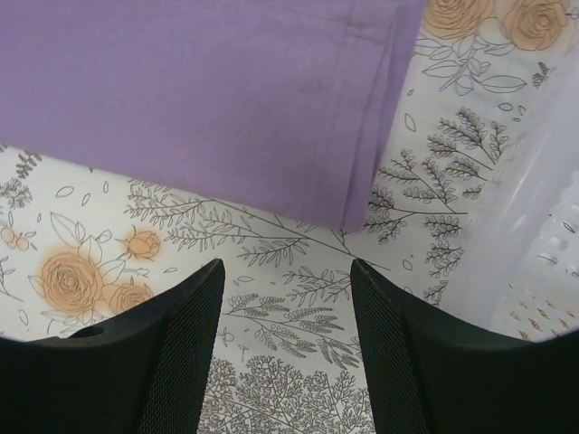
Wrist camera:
**Question:** How far forward, along the gripper's axis, is the cloth @ 268,95 from the tips of the jaws?
**Answer:** Roughly 8.8 centimetres

**Question:** Compute the lateral displacement of the cloth @ 268,95 from the center of the fingertips.
**Answer:** 1.0 centimetres to the left

